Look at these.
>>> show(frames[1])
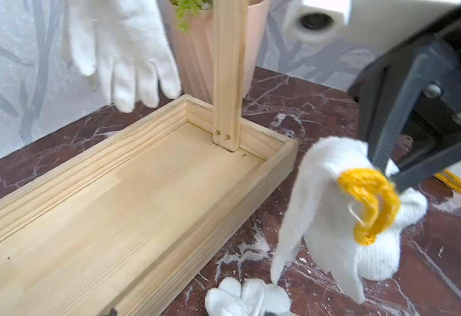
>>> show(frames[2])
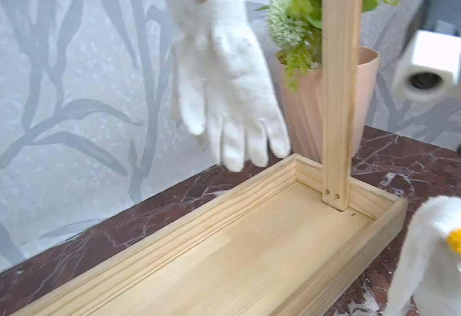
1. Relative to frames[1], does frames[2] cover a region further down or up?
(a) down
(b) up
(b) up
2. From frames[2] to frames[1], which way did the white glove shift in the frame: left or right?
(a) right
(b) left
(b) left
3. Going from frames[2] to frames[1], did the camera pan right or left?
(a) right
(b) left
(a) right
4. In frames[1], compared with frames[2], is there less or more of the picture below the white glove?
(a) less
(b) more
(b) more
